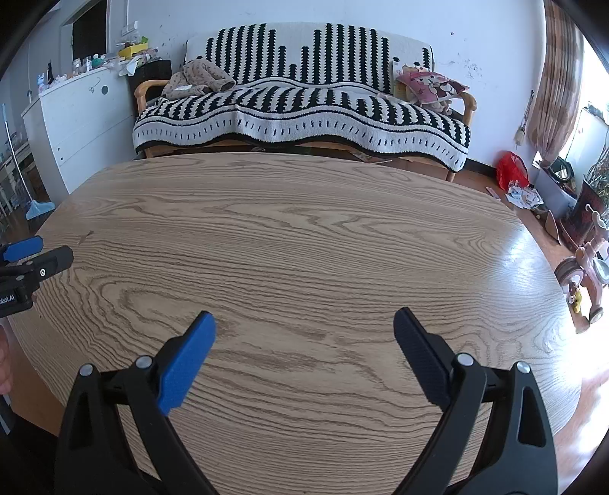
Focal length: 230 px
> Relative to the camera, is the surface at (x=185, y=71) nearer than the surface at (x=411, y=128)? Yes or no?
no
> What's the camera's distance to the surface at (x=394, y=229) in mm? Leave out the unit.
310
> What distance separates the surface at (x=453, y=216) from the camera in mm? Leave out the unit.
343
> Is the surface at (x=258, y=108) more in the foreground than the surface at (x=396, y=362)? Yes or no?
no
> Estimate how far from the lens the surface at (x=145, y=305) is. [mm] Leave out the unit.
210
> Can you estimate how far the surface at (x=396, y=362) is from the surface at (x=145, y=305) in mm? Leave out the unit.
265
